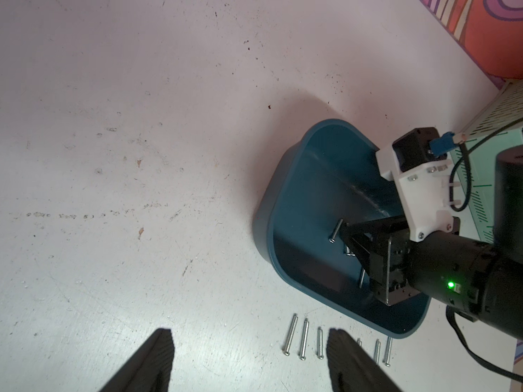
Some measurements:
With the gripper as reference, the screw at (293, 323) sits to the right.
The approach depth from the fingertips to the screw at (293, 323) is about 138 mm.
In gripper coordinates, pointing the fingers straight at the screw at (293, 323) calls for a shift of 56 mm right and 160 mm down.
